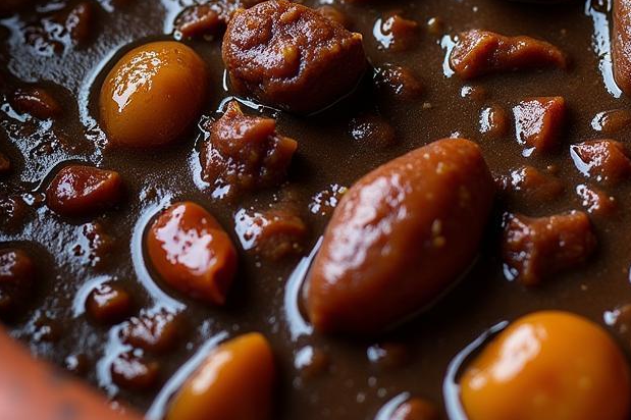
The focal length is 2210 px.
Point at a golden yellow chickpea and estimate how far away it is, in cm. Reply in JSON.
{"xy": [548, 389], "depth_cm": 18.3}
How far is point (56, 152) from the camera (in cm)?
20.5
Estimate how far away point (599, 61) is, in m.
0.208
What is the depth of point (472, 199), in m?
0.191
